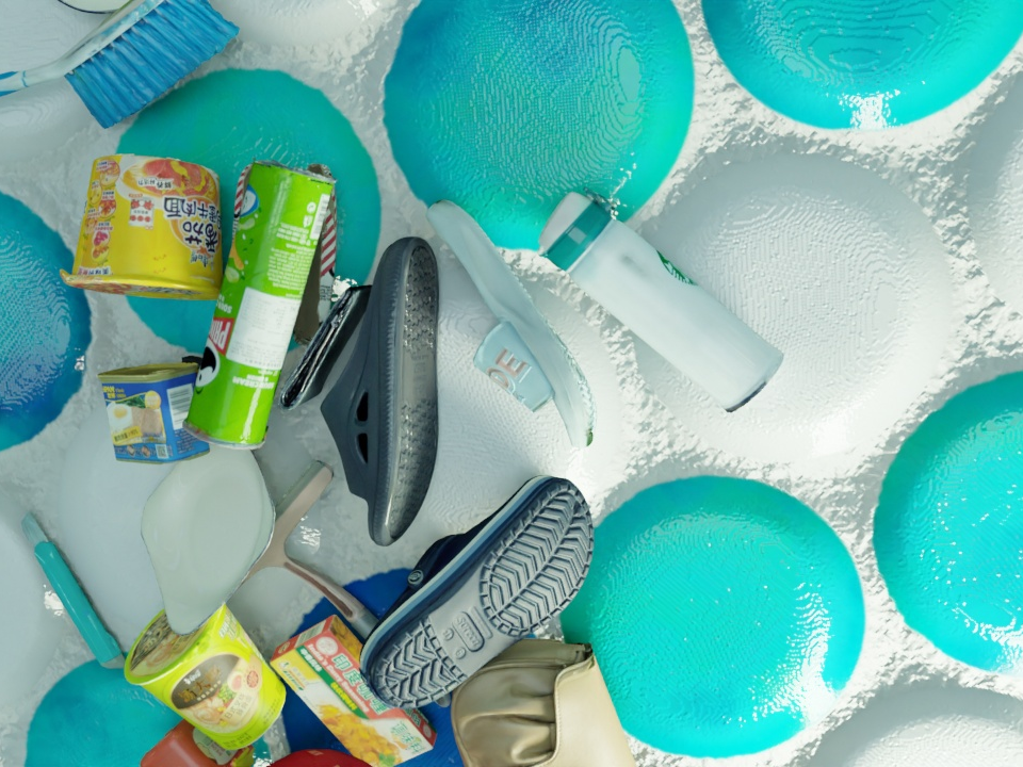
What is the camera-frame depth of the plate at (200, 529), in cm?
88.9
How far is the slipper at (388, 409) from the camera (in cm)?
86.1
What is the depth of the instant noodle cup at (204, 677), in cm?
90.2
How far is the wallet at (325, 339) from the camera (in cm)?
85.5
